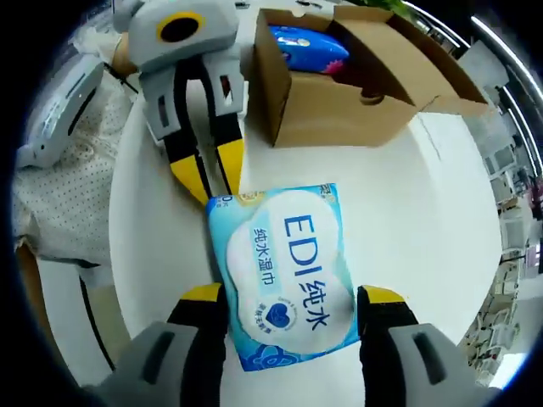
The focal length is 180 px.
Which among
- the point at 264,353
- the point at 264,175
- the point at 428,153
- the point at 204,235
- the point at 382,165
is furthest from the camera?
the point at 428,153

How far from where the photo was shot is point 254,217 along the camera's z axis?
0.110 meters

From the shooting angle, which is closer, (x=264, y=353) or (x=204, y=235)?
(x=264, y=353)

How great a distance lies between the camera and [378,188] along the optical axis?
0.203 metres

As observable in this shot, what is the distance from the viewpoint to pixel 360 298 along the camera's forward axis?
97 mm

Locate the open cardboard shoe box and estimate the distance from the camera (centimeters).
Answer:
(339,93), 11.7 centimeters

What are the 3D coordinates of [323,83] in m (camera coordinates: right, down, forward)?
(0.027, -0.091, 0.106)

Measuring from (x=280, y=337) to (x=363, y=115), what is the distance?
19.9 cm

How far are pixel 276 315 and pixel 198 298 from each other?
0.155ft

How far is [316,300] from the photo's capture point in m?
0.100

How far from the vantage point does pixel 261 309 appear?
0.311 ft

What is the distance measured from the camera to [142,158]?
0.155m

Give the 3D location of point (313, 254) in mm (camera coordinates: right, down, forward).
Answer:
(17, 30, 107)

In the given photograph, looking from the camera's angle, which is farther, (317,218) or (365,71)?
(365,71)

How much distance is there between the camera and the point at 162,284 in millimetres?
130

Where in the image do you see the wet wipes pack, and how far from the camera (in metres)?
(284, 275), 0.102 metres

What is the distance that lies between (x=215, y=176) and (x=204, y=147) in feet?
0.129

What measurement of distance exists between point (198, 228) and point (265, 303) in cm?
9.7

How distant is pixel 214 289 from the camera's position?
94mm
